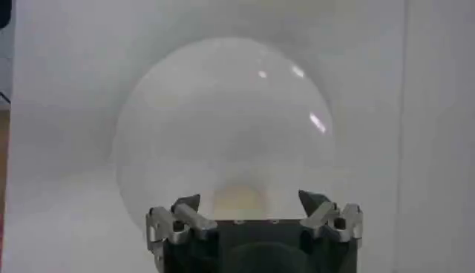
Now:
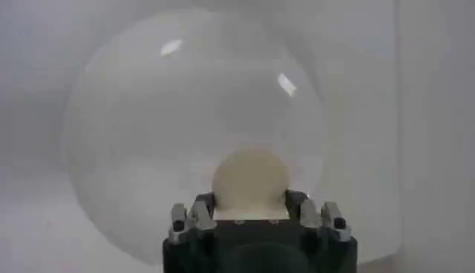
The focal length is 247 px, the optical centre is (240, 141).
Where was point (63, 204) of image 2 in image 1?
[112, 179]
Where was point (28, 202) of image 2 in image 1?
[81, 174]
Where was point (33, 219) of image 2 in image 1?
[84, 191]
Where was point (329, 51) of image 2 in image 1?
[365, 58]
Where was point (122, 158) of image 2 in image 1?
[170, 140]
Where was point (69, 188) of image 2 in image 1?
[119, 164]
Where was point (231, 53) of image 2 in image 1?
[278, 50]
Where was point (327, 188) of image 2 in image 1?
[355, 188]
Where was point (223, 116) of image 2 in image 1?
[266, 110]
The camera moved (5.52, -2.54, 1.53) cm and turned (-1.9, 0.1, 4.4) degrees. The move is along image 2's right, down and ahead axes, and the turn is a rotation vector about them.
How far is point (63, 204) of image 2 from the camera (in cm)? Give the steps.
Same point in image 1: (112, 179)
Lens distortion: small
With the camera's turn undone = (112, 179) rotated by (1.9, -0.1, -4.4) degrees = (115, 180)
Shift in x = 115 - 63 = 52 px
Pixels from centre = 115 - 240 = -125 px
Depth = (focal length * move right - pixels from centre * move ahead) / shift = (247 * 5.52 - (-125) * 1.53) / 52 = (1363.44 - (-191.25)) / 52 = 1554.69 / 52 = 29.9 cm
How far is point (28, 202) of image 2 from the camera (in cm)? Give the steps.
Same point in image 1: (81, 174)
Lens distortion: small
With the camera's turn undone = (81, 174) rotated by (1.9, -0.1, -4.4) degrees = (84, 178)
Shift in x = 84 - 28 = 56 px
Pixels from centre = 84 - 240 = -156 px
Depth = (focal length * move right - pixels from centre * move ahead) / shift = (247 * 5.52 - (-156) * 1.53) / 56 = (1363.44 - (-238.68)) / 56 = 1602.12 / 56 = 28.6 cm
